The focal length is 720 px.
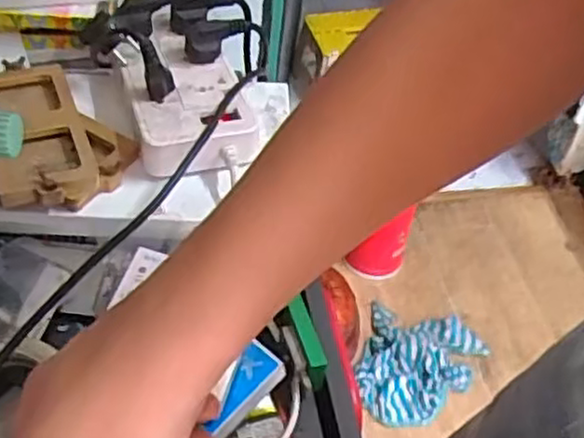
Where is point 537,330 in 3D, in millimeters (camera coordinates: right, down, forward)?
(527, 238, 1622)

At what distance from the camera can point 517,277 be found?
5.472ft

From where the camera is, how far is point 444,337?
1.564m

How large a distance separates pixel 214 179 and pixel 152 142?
6.7 cm

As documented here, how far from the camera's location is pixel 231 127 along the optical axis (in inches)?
23.73

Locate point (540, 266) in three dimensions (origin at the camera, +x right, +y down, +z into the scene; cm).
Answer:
(56.1, 10.5, 170.1)

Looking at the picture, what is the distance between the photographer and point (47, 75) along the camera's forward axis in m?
0.648

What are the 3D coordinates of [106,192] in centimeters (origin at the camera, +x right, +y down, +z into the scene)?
(-15.5, -2.2, 59.7)

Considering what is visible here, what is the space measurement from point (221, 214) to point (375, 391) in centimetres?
123.4

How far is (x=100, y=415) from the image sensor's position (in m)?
0.284

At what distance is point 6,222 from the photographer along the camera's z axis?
0.576 meters

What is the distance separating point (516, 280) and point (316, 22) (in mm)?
937

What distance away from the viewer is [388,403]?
1.457 m

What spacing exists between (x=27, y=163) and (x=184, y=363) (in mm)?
362

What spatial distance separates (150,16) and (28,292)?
0.299 m

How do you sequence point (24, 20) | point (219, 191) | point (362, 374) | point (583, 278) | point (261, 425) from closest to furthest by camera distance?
point (261, 425) < point (219, 191) < point (24, 20) < point (362, 374) < point (583, 278)

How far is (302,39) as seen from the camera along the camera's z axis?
219.0 cm

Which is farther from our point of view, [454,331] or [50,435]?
[454,331]

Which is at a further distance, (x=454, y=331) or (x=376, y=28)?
(x=454, y=331)

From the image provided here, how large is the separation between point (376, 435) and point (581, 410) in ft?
3.145

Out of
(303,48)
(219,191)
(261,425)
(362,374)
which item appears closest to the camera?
(261,425)

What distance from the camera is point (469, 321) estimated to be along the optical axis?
5.235ft

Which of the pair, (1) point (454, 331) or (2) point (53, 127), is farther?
(1) point (454, 331)
